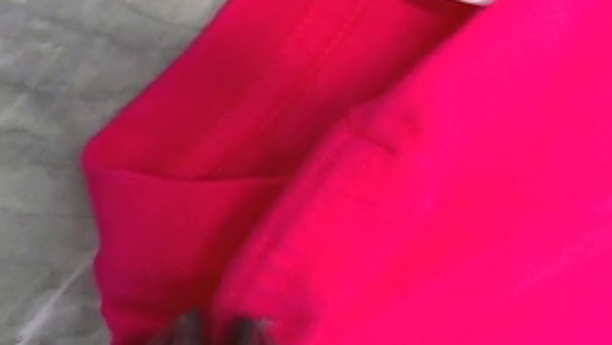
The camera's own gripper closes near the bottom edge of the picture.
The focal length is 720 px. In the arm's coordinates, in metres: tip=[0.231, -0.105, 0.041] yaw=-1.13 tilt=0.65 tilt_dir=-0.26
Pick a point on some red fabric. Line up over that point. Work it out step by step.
Red fabric: pixel (552, 202)
Where the gripper would land: (177, 282)
Error right in the image ≈ 0.118 m
Error up in the image ≈ 0.004 m
Image right, in the arm's axes = (cos(yaw), sin(yaw)) = (cos(-1.13), sin(-1.13)) = (0.427, -0.904)
Image up, in the arm's axes = (-sin(yaw), cos(yaw)) = (0.904, 0.427)
Move = error right × image right + error up × image up = 0.118 × (0.427, -0.904) + 0.004 × (0.904, 0.427) = (0.054, -0.105) m
Goal = tip + move = (0.231, -0.105) + (0.054, -0.105) = (0.285, -0.210) m
Length of the move = √(0.054² + (-0.105)²) = 0.118 m
Lined up to begin with (within 0.02 m)? 0.118 ≥ 0.02, so no
